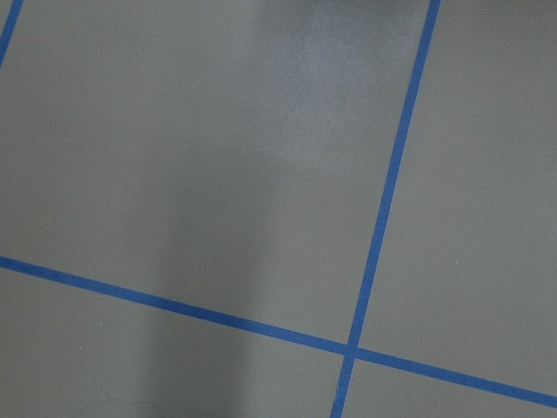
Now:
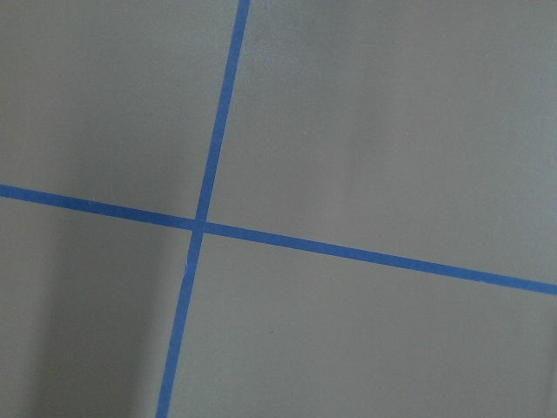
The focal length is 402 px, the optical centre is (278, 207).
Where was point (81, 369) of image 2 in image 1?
out of view
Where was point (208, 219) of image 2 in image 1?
[360, 346]
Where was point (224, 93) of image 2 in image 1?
[379, 222]
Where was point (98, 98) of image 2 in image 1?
[264, 224]
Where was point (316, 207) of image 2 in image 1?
[466, 338]
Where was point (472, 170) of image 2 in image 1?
out of view
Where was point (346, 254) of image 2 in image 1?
[495, 389]
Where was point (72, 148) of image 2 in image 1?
[238, 270]
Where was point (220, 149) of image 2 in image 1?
[374, 276]
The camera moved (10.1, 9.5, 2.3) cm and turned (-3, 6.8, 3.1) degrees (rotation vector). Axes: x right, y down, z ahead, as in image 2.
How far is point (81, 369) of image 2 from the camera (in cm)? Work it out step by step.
Match in image 1: out of view, so can't triangulate
Estimated depth ≈ 34.7 cm
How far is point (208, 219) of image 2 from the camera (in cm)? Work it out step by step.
Match in image 1: (360, 346)
Lens distortion: small
With the camera's turn undone = (360, 346) rotated by (3, -6.8, -3.1) degrees = (317, 317)
Shift in x = 317 - 208 = 109 px
Pixels from centre = 317 - 278 = 39 px
Depth = (focal length * move right - pixels from centre * move ahead) / shift = (402 * 10.1 - 39 * 2.3) / 109 = (4060.2 - 89.7) / 109 = 3970.5 / 109 = 36.4 cm
